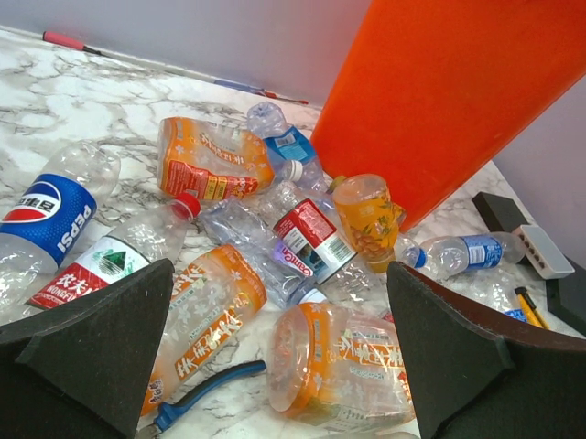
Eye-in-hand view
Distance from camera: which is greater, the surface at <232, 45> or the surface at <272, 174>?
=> The farther one is the surface at <232, 45>.
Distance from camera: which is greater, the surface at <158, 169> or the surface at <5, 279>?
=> The farther one is the surface at <158, 169>.
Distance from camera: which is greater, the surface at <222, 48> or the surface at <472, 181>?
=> The farther one is the surface at <472, 181>.
